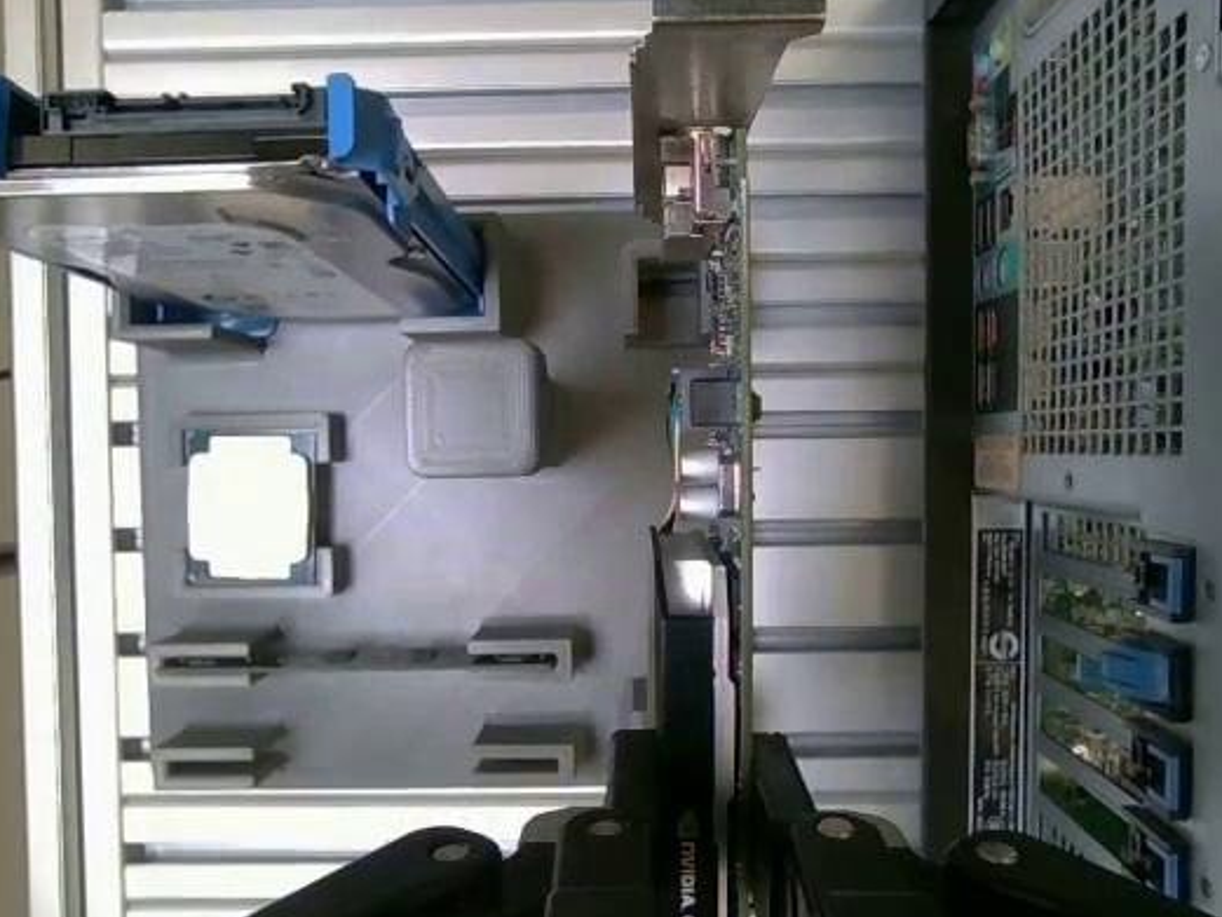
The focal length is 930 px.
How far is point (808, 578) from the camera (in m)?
0.338
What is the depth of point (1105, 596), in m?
0.260
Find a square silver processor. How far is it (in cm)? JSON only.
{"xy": [254, 538], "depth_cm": 31.9}
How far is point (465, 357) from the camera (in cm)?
19.4
